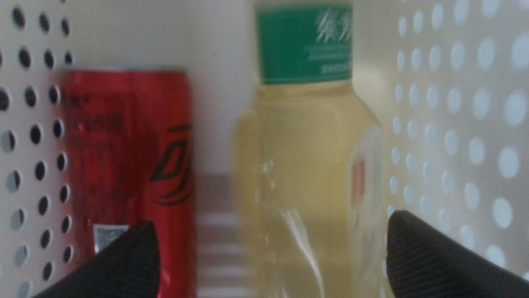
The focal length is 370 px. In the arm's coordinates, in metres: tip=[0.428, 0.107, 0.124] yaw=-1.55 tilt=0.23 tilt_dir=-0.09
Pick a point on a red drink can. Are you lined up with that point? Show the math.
Red drink can: at (132, 157)
Where the gripper would land: (268, 182)
Offset right in the picture ≈ -0.066 m
Offset up in the picture ≈ 0.020 m
Picture right, in the arm's axes = (cos(yaw), sin(yaw)) = (cos(-1.55), sin(-1.55)) = (0.021, -1.000)
Picture up, in the arm's axes = (-sin(yaw), cos(yaw)) = (1.000, 0.021)
Move = offset right * picture right + offset up * picture up = -0.066 * (0.021, -1.000) + 0.020 * (1.000, 0.021) = (0.019, 0.066) m
Goal = tip + move = (0.428, 0.107) + (0.019, 0.066) = (0.447, 0.173) m
Length of the move = sqrt(0.019^2 + 0.066^2) = 0.069 m
Lined up (within 0.02 m)? 0.069 >= 0.02, so no
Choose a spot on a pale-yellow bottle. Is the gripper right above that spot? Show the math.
Pale-yellow bottle: at (310, 173)
Where the gripper would land: (268, 182)
Offset right in the picture ≈ 0.023 m
Offset up in the picture ≈ 0.006 m
Picture right, in the arm's axes = (cos(yaw), sin(yaw)) = (cos(-1.55), sin(-1.55)) = (0.021, -1.000)
Picture up, in the arm's axes = (-sin(yaw), cos(yaw)) = (1.000, 0.021)
Move = offset right * picture right + offset up * picture up = 0.023 * (0.021, -1.000) + 0.006 * (1.000, 0.021) = (0.006, -0.023) m
Goal = tip + move = (0.428, 0.107) + (0.006, -0.023) = (0.434, 0.084) m
Length of the move = sqrt(0.006^2 + (-0.023)^2) = 0.024 m
Lined up (within 0.02 m)? 0.024 >= 0.02, so no
